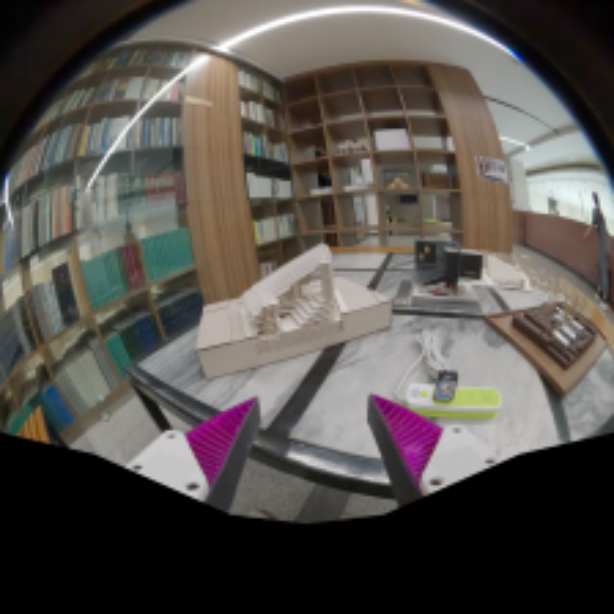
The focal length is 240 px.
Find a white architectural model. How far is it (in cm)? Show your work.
Pixel: (300, 308)
Opposite edges: (276, 273), (302, 351)
Size in pixels = sqrt((302 - 276)^2 + (351 - 273)^2) = 82 px
Real size ≈ 21.7 cm
Distance = focal length * real size / size in pixels = 240 * 21.7 / 82 = 63.5 cm
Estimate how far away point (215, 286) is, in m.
1.945
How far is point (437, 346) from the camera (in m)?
0.541
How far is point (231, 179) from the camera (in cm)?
196.8
